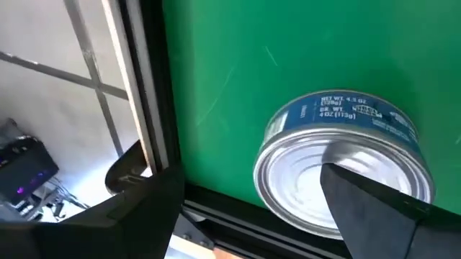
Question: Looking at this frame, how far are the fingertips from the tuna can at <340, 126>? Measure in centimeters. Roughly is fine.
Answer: 4 centimeters

